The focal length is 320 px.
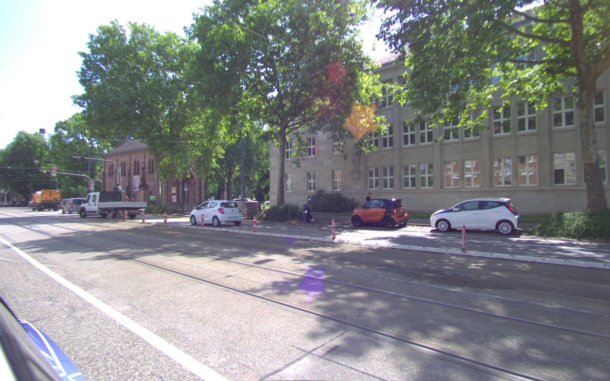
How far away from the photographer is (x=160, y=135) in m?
37.3

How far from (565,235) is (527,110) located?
12.8 m

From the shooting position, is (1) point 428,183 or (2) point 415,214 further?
(1) point 428,183

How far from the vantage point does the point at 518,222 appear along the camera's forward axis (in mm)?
12463

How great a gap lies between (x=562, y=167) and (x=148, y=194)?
5238 centimetres

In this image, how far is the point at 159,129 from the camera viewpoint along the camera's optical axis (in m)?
34.1

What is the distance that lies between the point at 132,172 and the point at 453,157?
51.4 metres

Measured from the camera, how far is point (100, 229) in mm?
17450

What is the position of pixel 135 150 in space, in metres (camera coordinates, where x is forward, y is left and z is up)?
(54.40, 28.33, 6.43)

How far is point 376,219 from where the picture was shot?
642 inches

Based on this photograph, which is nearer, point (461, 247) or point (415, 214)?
point (461, 247)

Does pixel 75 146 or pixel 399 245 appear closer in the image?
pixel 399 245

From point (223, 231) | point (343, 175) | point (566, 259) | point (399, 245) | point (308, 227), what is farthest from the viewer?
point (343, 175)

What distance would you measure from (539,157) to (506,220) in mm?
10954

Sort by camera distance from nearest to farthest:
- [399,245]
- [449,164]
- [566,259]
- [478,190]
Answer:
[566,259] → [399,245] → [478,190] → [449,164]

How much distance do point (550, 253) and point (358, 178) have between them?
21035mm

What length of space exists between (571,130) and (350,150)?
1560 centimetres

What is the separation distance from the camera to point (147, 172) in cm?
5284

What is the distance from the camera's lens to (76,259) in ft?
26.8

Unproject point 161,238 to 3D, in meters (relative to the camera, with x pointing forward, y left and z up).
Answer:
(12.51, 5.49, -1.88)

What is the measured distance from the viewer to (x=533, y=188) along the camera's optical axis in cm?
2026

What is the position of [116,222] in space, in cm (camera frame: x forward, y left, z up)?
(2359, 1366, -238)

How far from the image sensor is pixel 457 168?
2873 cm
